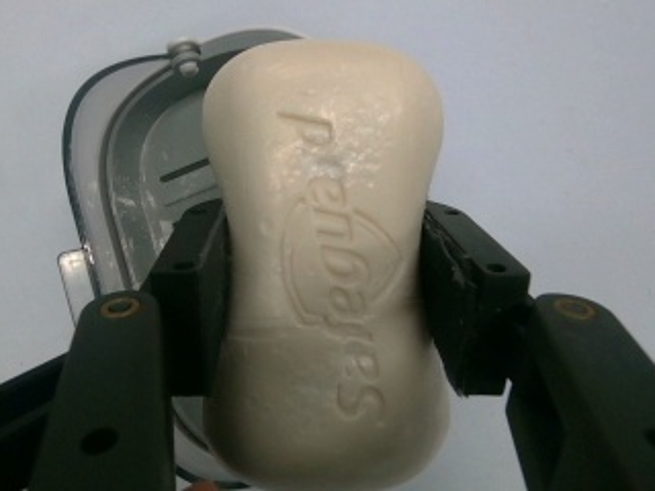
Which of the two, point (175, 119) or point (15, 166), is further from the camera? point (15, 166)
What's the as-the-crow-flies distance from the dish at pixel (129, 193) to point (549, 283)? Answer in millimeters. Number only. 159
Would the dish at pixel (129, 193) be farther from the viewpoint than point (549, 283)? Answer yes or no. No.
